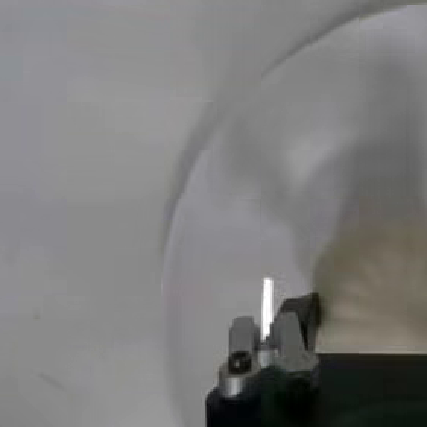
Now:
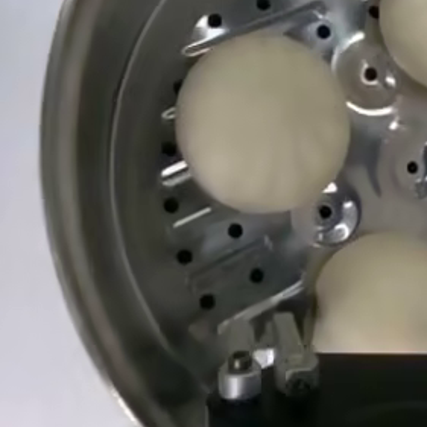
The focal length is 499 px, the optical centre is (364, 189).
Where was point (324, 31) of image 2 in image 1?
out of view
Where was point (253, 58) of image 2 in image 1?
out of view
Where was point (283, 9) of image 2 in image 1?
out of view
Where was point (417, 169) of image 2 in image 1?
out of view
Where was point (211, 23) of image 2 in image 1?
out of view
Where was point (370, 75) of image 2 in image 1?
out of view
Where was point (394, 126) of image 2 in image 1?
out of view
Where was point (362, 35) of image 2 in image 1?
out of view
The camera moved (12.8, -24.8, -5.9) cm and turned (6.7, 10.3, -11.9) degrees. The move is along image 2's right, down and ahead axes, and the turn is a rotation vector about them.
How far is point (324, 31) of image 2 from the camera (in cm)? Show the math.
Match in image 1: out of view, so can't triangulate
Depth by eye ≈ 24.5 cm
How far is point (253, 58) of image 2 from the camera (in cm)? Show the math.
Match in image 1: out of view, so can't triangulate
Depth by eye ≈ 20.3 cm
